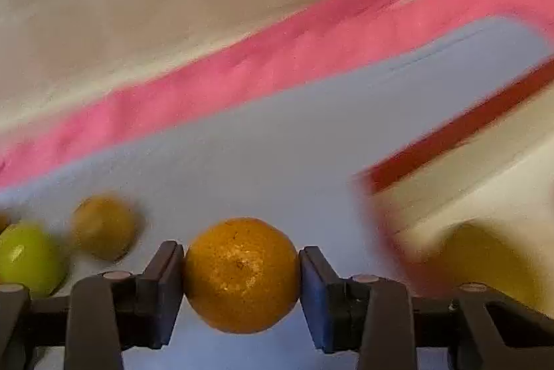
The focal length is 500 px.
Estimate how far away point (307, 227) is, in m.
0.292
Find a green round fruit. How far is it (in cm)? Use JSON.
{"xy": [24, 254], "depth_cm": 28.0}
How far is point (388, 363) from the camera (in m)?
0.065
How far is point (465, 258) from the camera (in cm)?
20.1
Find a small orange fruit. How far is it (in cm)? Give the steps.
Location: (242, 267)
Opposite edges: (241, 218), (241, 333)
Span in pixels = 333 - 218 = 115 px
Real span: about 3.0 cm
Depth = focal length * real span / span in pixels = 500 * 3.0 / 115 = 13.0 cm
